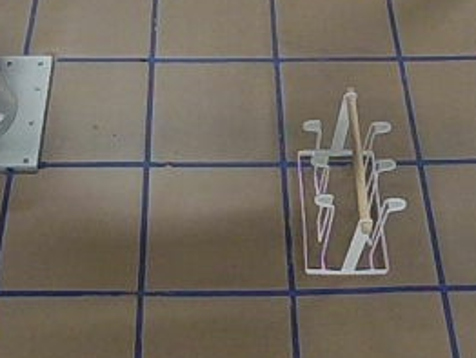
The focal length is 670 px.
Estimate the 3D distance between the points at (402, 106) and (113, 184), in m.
0.55
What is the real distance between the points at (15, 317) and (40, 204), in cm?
20.1
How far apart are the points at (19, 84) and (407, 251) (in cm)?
75.5
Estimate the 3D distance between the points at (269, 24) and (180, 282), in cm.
57.8
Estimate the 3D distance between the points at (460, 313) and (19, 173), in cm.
76.9
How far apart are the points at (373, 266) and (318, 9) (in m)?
0.57
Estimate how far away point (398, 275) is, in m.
1.08
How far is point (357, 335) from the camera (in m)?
1.03
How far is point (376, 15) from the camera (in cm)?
135.3
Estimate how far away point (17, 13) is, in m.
1.36
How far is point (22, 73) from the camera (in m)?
1.27
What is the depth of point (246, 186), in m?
1.16
